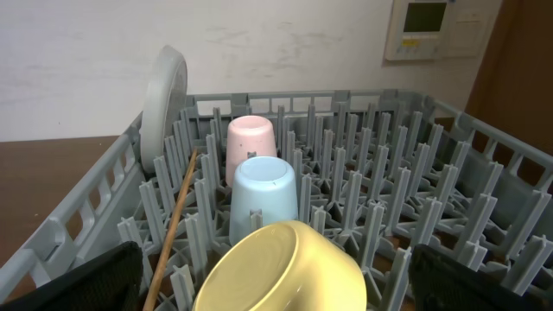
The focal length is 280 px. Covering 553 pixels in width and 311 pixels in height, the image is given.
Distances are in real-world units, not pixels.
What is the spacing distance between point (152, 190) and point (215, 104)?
0.253m

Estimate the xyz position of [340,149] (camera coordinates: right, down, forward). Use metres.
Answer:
(0.081, -0.006, 0.347)

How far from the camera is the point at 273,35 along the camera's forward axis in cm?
55.8

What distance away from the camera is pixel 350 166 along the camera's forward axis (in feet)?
1.533

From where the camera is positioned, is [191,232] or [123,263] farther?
[191,232]

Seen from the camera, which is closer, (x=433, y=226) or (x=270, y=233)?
(x=270, y=233)

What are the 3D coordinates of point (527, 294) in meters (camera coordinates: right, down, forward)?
(0.238, 0.131, 0.262)

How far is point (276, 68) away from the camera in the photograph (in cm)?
59.0

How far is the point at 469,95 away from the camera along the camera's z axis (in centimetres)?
69.4

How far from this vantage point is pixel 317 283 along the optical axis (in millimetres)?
159

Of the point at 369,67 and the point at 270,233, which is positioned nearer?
the point at 270,233

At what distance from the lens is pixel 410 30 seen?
1.928ft

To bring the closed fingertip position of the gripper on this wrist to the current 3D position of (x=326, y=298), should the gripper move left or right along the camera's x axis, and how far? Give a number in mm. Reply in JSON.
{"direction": "right", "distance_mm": 29}

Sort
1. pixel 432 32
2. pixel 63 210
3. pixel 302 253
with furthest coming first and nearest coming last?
pixel 432 32, pixel 63 210, pixel 302 253

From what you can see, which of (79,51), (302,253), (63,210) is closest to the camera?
(302,253)

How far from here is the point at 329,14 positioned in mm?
553

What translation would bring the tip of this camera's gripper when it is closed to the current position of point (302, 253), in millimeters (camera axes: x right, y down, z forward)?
(18, 25, 75)

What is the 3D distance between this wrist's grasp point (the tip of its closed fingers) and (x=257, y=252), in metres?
0.107

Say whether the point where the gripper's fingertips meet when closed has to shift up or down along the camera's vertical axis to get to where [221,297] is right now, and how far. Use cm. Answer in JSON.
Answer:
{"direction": "down", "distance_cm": 5.4}

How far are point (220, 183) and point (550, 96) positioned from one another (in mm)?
616

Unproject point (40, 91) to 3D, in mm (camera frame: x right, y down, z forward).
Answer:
(-456, -124, 541)

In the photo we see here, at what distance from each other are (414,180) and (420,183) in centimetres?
3.9

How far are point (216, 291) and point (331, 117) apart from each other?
41.4 centimetres

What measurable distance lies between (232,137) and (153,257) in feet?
0.545

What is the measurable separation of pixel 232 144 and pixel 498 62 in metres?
0.650

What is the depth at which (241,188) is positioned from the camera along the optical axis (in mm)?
256

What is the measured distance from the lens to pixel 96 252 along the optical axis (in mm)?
268
